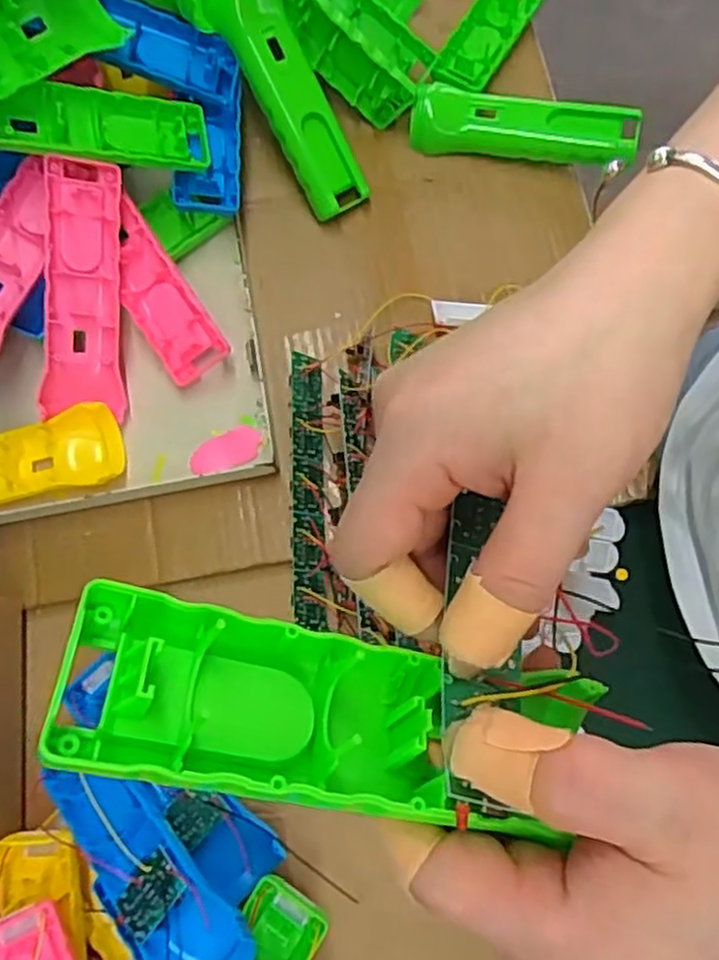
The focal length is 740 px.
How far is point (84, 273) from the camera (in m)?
0.439
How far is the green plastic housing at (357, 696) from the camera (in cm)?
18.9
